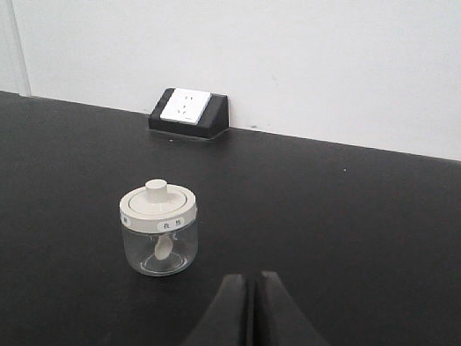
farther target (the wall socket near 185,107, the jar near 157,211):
The wall socket.
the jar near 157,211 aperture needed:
0.08 m.
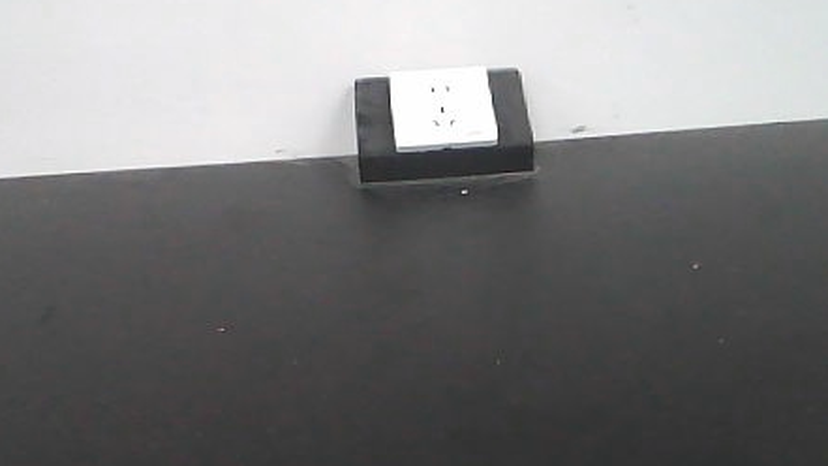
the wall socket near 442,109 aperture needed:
0.08 m.
